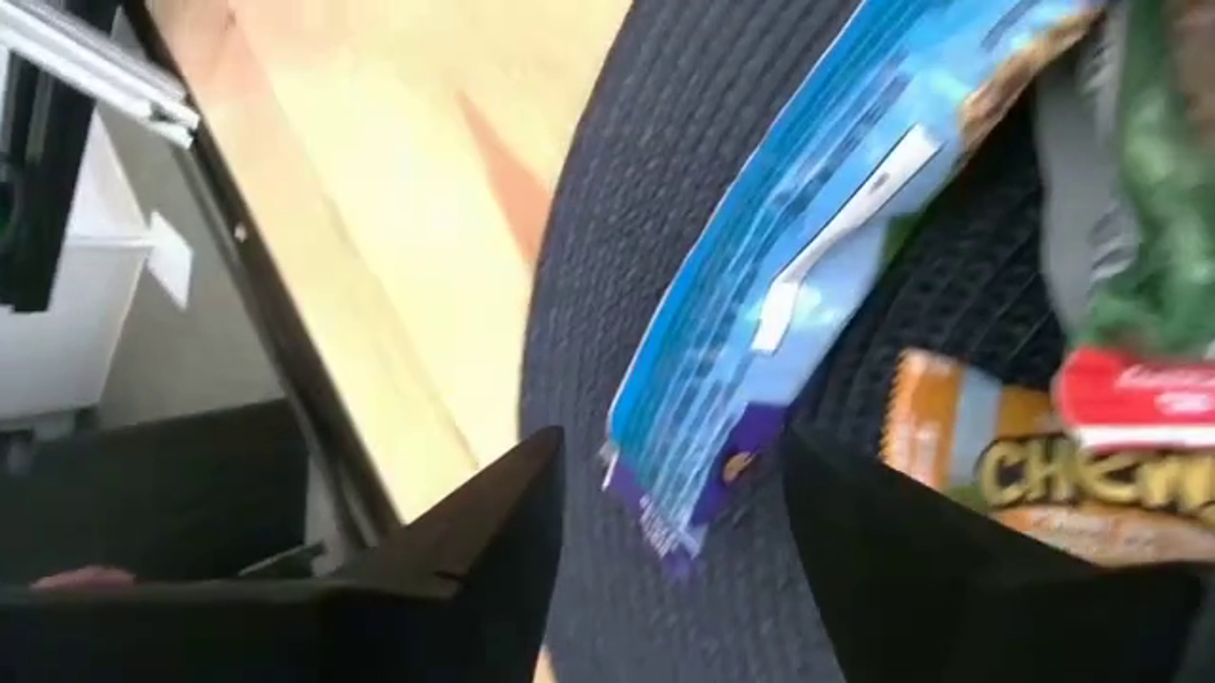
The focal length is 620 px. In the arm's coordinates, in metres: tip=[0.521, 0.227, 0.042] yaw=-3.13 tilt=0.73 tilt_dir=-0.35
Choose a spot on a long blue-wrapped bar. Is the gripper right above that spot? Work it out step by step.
Long blue-wrapped bar: pixel (798, 325)
Where the gripper would land: (716, 431)
Gap right in the picture ~ 0.014 m
Gap up in the picture ~ 0.022 m
Picture right, in the arm's axes = (cos(yaw), sin(yaw)) = (cos(-3.13), sin(-3.13)) = (-1.000, -0.012)
Picture up, in the arm's axes = (-sin(yaw), cos(yaw)) = (0.012, -1.000)
Move = gap right * picture right + gap up * picture up = 0.014 * (-1.000, -0.012) + 0.022 * (0.012, -1.000) = (-0.014, -0.022) m
Target = tip + move = (0.521, 0.227) + (-0.014, -0.022) = (0.507, 0.205) m
Distance to move = sqrt((-0.014)**2 + (-0.022)**2) = 0.026 m
Lined up (within 0.02 m)? 0.026 >= 0.02, so no
